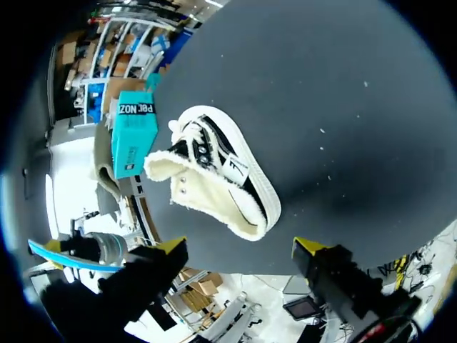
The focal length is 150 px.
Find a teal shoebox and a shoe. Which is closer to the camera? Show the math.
Teal shoebox: pixel (134, 132), depth ~ 38.0 cm
Shoe: pixel (214, 172), depth ~ 17.2 cm
Comparison: 17.2 < 38.0
Closer to the camera: shoe
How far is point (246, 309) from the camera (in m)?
1.430
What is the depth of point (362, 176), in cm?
13.8
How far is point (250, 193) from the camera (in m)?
0.193
